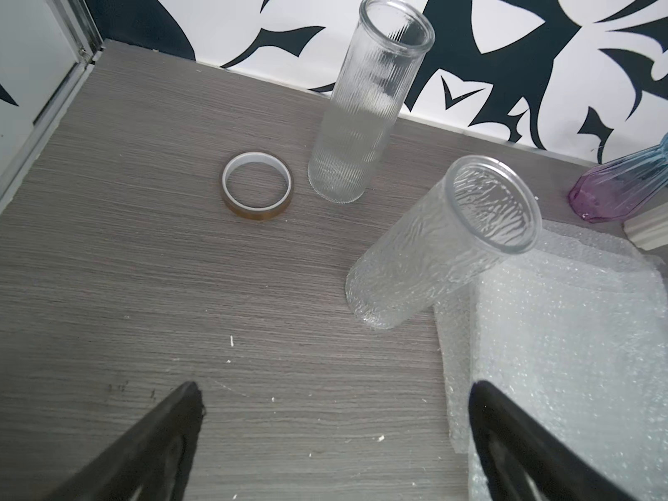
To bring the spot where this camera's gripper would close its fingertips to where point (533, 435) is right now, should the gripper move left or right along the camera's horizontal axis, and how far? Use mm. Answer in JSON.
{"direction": "right", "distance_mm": 50}

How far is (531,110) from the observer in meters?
0.523

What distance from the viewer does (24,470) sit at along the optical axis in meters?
0.216

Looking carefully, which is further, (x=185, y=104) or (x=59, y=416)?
(x=185, y=104)

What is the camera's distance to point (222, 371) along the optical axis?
0.902ft

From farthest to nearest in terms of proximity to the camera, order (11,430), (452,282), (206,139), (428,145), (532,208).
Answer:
(428,145) > (206,139) > (11,430) > (452,282) > (532,208)

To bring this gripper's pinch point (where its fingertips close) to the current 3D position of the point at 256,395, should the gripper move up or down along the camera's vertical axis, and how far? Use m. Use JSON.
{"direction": "down", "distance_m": 0.084}

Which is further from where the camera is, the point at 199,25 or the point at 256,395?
the point at 199,25

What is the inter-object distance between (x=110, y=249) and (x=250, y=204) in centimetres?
15.1

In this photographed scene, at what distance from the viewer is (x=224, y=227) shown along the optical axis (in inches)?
12.95

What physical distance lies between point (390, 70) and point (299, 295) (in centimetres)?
22.8

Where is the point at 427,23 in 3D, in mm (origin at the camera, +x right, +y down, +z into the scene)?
(76, -175, 225)

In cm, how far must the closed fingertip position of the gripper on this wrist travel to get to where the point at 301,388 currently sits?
21.1

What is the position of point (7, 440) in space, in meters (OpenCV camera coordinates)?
(-0.254, 0.138, 0.220)

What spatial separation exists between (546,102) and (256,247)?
0.570m

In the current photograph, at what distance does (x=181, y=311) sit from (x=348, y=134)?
0.791 ft

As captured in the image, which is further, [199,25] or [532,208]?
[199,25]

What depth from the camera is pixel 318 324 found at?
31.7cm

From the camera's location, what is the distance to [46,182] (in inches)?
11.73

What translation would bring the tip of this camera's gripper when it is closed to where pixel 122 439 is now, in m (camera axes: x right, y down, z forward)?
(-0.051, -0.004, -0.028)

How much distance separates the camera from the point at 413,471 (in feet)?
0.940

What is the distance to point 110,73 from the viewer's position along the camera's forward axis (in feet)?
1.229

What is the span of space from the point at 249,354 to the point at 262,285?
0.225 feet

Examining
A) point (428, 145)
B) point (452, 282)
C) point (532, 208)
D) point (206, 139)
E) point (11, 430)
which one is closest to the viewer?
point (532, 208)

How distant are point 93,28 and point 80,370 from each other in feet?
1.443

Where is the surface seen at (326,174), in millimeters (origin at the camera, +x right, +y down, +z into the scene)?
(-9, -88, 341)

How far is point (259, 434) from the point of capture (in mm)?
264
